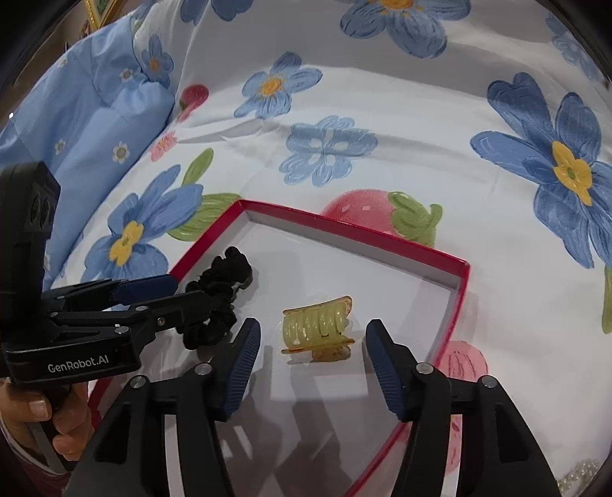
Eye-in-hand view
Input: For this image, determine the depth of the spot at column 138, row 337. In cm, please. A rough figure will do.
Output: It's roughly 9 cm from the lens.
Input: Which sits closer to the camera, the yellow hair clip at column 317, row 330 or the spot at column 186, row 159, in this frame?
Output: Going with the yellow hair clip at column 317, row 330.
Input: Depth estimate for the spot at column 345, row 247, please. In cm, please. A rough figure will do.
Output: It's about 17 cm away.
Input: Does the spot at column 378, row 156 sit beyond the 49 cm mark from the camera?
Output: no
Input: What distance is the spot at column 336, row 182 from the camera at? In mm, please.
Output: 214 mm or so.
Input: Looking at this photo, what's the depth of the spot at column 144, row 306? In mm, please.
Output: Its depth is about 106 mm.
